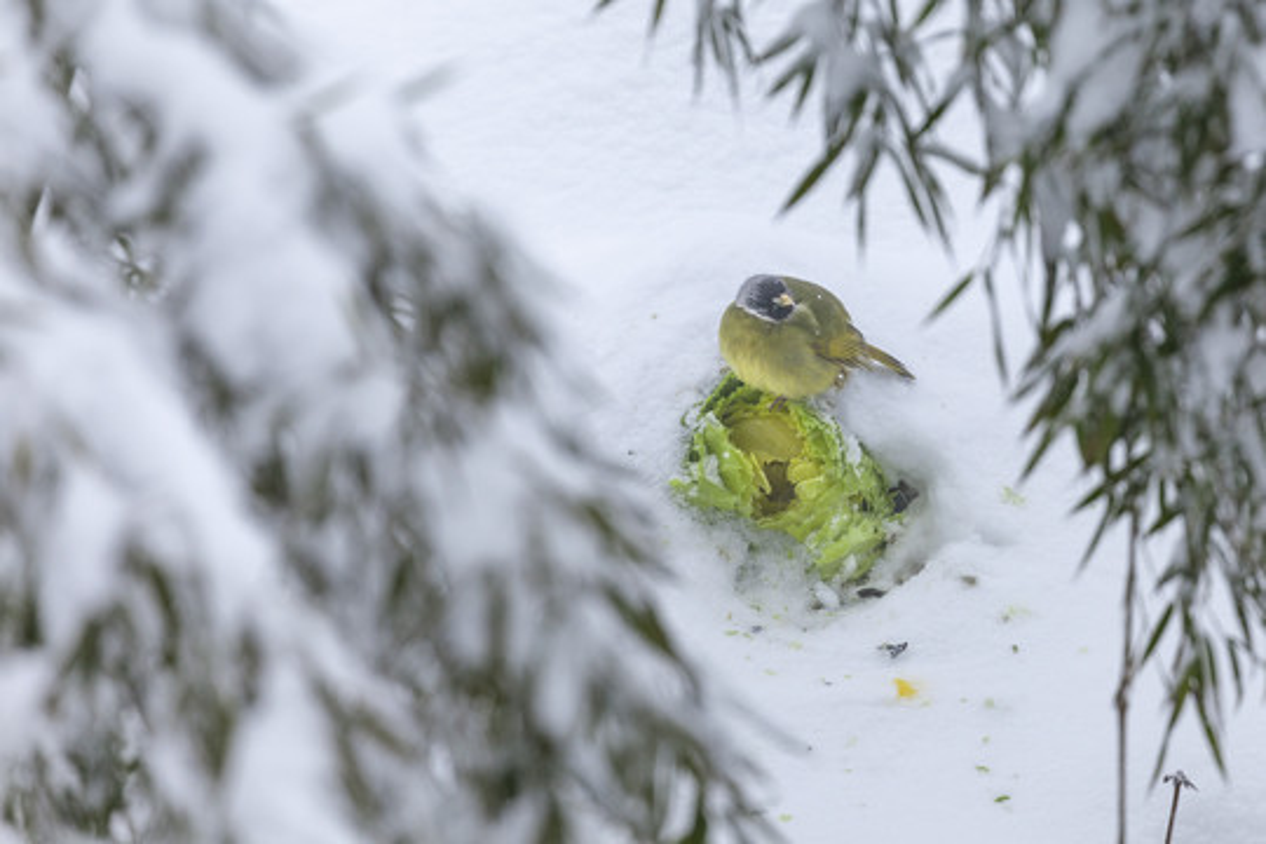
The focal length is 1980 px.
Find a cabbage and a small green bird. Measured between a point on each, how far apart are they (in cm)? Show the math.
Cabbage: pixel (791, 477), depth ≈ 146.3 cm
Small green bird: pixel (795, 338), depth ≈ 141.2 cm
Difference in the image plane ≈ 10.0 cm
Depth difference = 146.3 - 141.2 = 5.1 cm
Total distance = √(difference in the image plane² + depth difference²) = √(10.0² + 5.1²) = 11.2 cm
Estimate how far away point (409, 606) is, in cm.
79.4
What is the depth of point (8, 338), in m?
0.737
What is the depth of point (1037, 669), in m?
1.380
